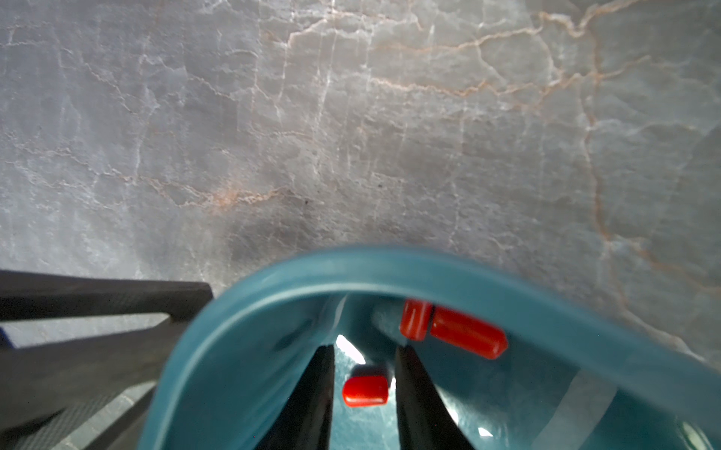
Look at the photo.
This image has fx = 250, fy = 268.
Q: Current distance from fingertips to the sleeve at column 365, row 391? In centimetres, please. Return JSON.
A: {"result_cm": 1.7}
